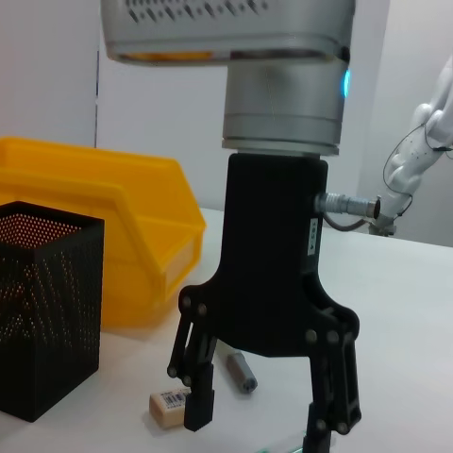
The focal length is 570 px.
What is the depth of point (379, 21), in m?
0.747
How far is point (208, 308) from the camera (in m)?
0.268
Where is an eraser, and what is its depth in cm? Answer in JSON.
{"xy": [170, 404], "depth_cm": 34.8}
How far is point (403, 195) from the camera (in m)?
1.890
